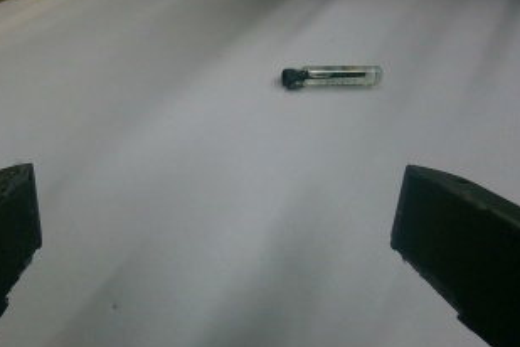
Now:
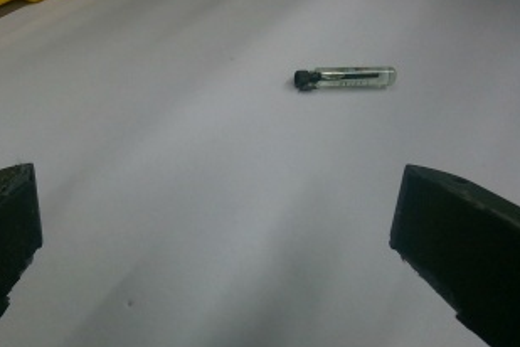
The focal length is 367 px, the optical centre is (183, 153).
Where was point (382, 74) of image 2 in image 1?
[369, 74]
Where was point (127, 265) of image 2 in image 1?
[112, 267]
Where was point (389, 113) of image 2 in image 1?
[376, 112]
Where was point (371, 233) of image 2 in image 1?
[358, 232]
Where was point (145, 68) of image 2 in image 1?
[131, 65]
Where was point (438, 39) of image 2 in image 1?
[422, 39]
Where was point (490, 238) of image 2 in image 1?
on the gripper
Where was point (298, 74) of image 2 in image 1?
[286, 73]
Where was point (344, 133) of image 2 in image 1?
[331, 132]
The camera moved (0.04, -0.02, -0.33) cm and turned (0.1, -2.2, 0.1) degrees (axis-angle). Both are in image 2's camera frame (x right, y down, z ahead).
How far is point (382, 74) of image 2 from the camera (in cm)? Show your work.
Same point in image 1: (369, 74)
Lens distortion: small
Corrected for the turn = (369, 74) rotated by (-0.1, 2.2, -0.1) degrees = (387, 73)
Shift in x = 387 - 382 = 5 px, too small to triangulate
Estimated depth ≈ 18.5 cm
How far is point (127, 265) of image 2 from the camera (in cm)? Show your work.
Same point in image 1: (112, 267)
Lens distortion: small
Corrected for the turn = (112, 267) rotated by (-0.1, 2.2, -0.1) degrees = (127, 267)
Shift in y = 267 - 265 = 2 px, too small to triangulate
Estimated depth ≈ 13.2 cm
